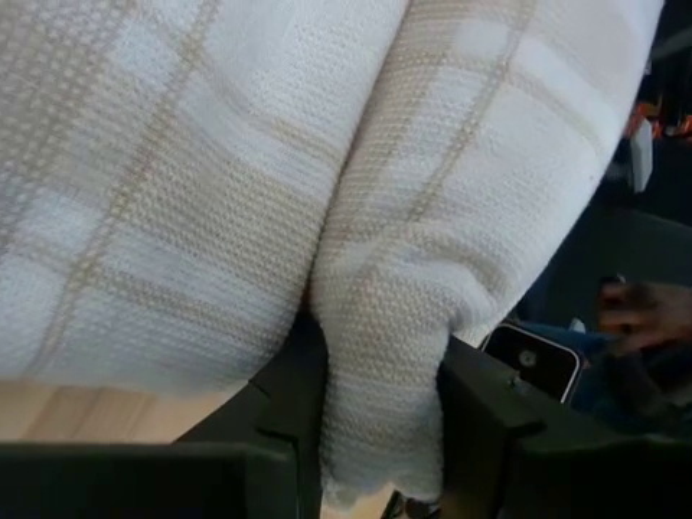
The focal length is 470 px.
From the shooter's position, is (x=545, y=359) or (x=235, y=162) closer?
(x=235, y=162)

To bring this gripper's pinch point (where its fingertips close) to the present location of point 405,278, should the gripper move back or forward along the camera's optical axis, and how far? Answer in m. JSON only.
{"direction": "back", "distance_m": 0.027}

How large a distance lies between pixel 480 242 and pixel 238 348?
5.1 cm

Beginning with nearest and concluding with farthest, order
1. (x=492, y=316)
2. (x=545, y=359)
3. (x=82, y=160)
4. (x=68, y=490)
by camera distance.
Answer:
1. (x=68, y=490)
2. (x=82, y=160)
3. (x=492, y=316)
4. (x=545, y=359)

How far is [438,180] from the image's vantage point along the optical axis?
89 mm

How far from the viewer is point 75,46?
0.062 meters

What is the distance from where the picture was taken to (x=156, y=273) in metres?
0.078

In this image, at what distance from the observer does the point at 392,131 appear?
0.303 ft

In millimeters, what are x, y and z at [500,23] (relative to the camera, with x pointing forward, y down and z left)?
(93, -46, -30)

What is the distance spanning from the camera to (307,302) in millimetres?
96

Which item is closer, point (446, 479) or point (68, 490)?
point (68, 490)

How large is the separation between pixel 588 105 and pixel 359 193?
0.171 ft

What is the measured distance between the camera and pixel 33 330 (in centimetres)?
7.1

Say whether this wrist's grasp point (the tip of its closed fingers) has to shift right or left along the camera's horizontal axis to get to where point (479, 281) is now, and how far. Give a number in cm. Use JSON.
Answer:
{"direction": "right", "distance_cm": 2.1}

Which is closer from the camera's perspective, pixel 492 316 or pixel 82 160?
pixel 82 160

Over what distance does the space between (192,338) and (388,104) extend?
0.060 m

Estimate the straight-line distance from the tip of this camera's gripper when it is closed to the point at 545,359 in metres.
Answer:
0.162

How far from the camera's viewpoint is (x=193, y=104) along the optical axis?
0.074 metres

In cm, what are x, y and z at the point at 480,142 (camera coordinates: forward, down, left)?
(9.1, -2.2, -2.6)

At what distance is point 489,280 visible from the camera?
0.292ft

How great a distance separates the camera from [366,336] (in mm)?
82

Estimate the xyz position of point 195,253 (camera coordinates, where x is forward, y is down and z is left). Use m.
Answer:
(0.081, -0.001, 0.027)

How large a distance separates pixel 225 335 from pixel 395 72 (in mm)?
62

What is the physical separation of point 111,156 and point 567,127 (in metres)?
0.086

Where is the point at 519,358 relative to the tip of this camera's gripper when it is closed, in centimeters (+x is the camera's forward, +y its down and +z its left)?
(13.2, 3.0, -8.4)

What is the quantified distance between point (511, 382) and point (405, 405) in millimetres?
18

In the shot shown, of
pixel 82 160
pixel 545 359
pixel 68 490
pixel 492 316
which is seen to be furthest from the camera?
pixel 545 359
